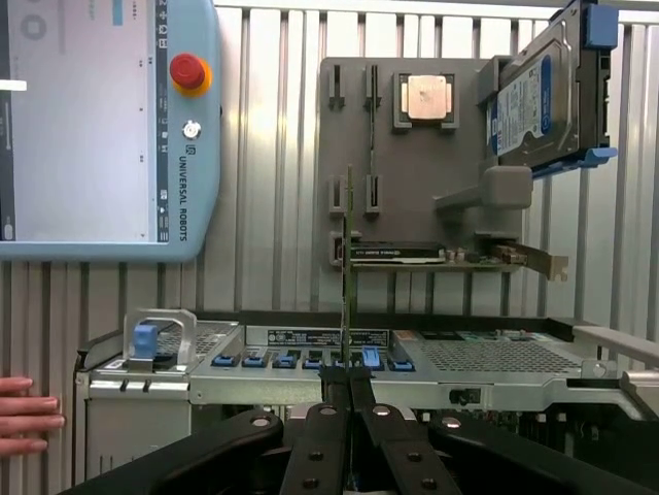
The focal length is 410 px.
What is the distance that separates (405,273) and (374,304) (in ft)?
0.149

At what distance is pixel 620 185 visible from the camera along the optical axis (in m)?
0.426

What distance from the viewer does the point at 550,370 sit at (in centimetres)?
28.5

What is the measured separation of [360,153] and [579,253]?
0.834 ft

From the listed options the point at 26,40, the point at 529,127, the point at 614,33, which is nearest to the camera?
the point at 614,33

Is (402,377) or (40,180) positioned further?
(40,180)

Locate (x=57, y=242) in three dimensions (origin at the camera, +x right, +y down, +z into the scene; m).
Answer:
(-0.258, -0.009, 0.382)

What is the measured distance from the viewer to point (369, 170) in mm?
410

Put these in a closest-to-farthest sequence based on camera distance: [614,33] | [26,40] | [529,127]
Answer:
[614,33] < [529,127] < [26,40]

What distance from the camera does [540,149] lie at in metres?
0.309

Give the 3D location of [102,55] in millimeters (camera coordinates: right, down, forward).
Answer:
(-214, -186, 379)

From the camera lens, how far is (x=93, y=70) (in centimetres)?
38.0

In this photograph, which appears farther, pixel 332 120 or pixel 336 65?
pixel 332 120

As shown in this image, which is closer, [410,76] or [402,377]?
[402,377]

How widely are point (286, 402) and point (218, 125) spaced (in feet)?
0.864

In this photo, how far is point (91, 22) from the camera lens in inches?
14.82

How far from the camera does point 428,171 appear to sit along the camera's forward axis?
0.412m

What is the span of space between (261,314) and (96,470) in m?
0.186

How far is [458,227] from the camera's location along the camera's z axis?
0.414 meters

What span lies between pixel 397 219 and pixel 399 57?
17.0 centimetres

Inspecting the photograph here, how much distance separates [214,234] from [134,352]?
179 millimetres

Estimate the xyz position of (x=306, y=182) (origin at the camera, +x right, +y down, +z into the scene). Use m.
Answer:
(-0.023, -0.072, 0.419)

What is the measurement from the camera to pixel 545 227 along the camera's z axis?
424 millimetres
